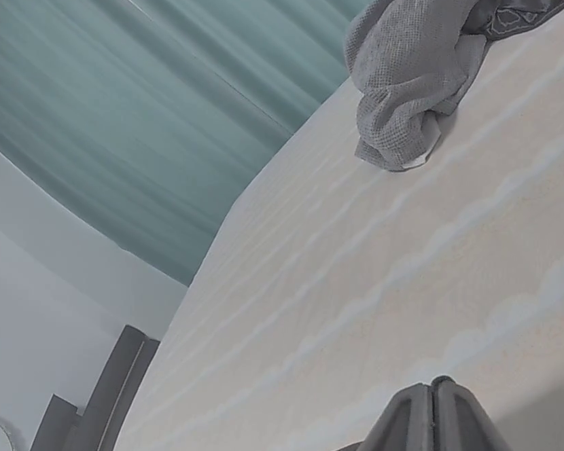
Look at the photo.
what depth is the spot at (188,263) at
Answer: 2661 millimetres.
Estimate the distance from the camera to the spot at (189,354).
Answer: 658 millimetres.
Please compute the straight-line distance between the spot at (227,54) and the spot at (189,354).
Answer: 1353 millimetres.
Of the spot at (185,329) and the spot at (227,54), which one is farther from the camera?
Answer: The spot at (227,54).
